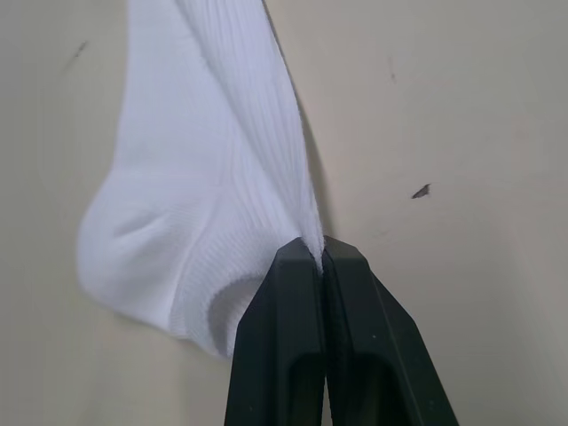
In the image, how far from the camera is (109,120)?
0.425ft

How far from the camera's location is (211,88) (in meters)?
0.120

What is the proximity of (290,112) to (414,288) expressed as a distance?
0.068 meters

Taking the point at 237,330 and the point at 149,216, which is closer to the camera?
the point at 237,330

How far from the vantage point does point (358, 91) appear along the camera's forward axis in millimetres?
118

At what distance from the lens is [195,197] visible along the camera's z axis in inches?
4.23

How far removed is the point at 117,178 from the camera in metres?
0.119

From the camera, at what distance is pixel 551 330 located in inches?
3.73

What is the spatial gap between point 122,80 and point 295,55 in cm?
6.8

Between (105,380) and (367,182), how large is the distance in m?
0.101

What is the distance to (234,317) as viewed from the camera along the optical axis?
97mm

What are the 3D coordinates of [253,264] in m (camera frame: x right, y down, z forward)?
(-0.008, 0.014, 0.094)

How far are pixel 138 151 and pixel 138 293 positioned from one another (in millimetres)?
50

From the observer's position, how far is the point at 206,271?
0.320ft

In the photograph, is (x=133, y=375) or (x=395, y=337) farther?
(x=133, y=375)

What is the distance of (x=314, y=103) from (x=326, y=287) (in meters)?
0.067

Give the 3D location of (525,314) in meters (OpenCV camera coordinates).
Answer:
(0.069, 0.029, 0.096)

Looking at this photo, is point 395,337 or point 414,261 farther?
point 414,261

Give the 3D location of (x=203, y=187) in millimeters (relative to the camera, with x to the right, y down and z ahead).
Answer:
(-25, -8, 108)

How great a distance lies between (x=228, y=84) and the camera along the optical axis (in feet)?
0.396
